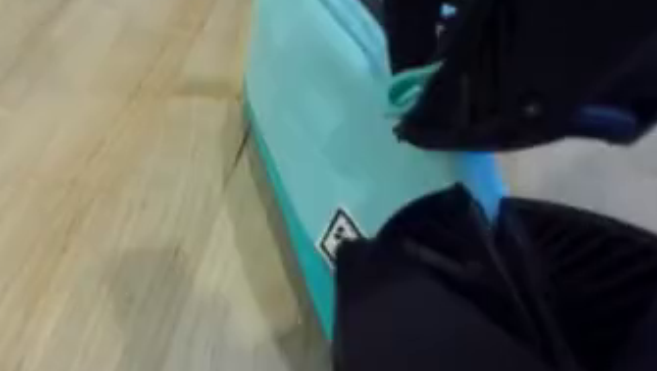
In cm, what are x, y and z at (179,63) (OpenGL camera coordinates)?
(-8.7, 7.1, -41.6)

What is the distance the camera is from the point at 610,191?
356 millimetres

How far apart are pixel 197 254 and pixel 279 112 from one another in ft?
0.255

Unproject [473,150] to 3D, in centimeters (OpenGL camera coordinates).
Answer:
(3.6, 0.9, -17.8)

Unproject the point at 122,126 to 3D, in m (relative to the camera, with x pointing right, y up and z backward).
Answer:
(-0.106, 0.030, -0.368)

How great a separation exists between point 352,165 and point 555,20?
9.8 cm

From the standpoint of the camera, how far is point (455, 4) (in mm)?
188

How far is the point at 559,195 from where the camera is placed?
0.351 metres

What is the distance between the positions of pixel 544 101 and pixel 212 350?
0.561 feet

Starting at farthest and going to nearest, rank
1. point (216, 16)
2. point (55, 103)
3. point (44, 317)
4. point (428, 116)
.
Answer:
point (216, 16), point (55, 103), point (44, 317), point (428, 116)

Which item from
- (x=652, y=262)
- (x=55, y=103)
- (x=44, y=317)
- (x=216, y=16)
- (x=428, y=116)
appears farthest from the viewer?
(x=216, y=16)

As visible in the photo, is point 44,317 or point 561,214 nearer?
point 561,214

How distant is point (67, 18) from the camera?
44.6 centimetres

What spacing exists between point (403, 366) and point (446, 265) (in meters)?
0.034

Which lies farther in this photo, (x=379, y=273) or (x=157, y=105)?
(x=157, y=105)

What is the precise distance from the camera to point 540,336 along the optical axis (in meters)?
0.134

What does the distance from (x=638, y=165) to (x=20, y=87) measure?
0.333m

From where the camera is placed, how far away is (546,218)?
0.161 m

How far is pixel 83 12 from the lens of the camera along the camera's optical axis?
454 millimetres

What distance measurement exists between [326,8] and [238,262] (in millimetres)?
121

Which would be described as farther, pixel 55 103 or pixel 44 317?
pixel 55 103

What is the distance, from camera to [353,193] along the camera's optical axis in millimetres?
228

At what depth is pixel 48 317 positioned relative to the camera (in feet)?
0.908
